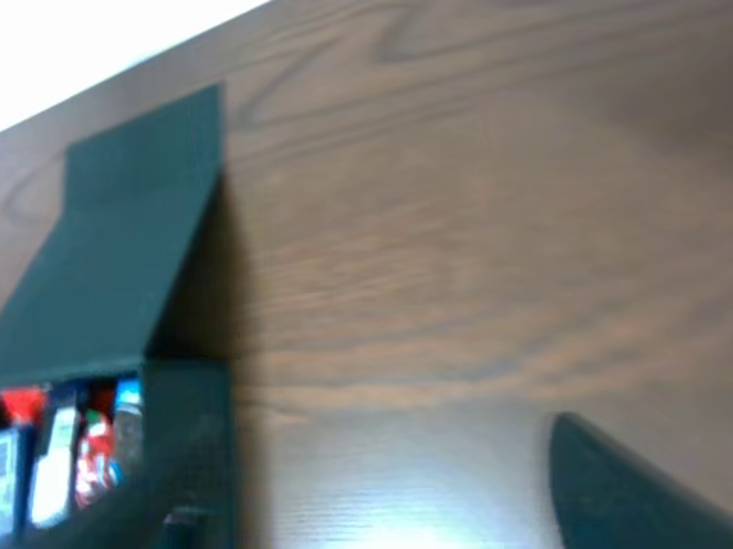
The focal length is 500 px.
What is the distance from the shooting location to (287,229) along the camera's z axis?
1.232 ft

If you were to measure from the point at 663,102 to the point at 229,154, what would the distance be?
315 millimetres

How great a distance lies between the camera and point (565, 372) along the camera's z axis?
0.911ft

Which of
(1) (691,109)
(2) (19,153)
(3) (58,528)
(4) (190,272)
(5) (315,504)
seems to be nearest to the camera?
(3) (58,528)

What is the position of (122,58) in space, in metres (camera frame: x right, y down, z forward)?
(-0.242, -0.215, 0.494)

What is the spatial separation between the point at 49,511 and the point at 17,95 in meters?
0.637

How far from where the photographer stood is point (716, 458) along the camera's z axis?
0.241 m

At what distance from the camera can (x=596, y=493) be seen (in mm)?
80

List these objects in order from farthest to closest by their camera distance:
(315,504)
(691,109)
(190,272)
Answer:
(190,272) > (315,504) > (691,109)

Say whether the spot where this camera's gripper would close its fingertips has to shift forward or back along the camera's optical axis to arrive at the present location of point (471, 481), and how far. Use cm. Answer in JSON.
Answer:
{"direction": "forward", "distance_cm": 19.4}

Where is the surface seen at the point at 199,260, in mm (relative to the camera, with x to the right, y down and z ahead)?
(-136, -12, 408)

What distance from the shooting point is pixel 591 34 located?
11.92 inches

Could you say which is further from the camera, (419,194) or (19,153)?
(19,153)

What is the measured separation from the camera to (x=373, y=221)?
34.6cm

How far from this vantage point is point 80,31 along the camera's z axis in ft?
1.548

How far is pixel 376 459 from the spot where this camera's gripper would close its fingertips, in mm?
237

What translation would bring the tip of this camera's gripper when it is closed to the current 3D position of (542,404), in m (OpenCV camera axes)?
(0.099, 0.040, 0.185)

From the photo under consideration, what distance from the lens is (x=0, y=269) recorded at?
522mm

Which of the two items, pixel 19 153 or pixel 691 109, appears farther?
pixel 19 153

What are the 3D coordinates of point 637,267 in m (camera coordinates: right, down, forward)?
(0.151, -0.004, 0.271)

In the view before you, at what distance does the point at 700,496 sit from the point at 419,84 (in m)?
0.298

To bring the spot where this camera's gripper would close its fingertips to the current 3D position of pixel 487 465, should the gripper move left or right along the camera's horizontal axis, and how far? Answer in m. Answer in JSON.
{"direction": "right", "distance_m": 0.069}

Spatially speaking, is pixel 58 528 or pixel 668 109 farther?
pixel 668 109

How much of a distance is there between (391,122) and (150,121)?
0.808 ft

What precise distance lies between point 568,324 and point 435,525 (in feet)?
0.469

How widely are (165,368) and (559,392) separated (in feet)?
0.794

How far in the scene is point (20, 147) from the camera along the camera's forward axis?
54.6 centimetres
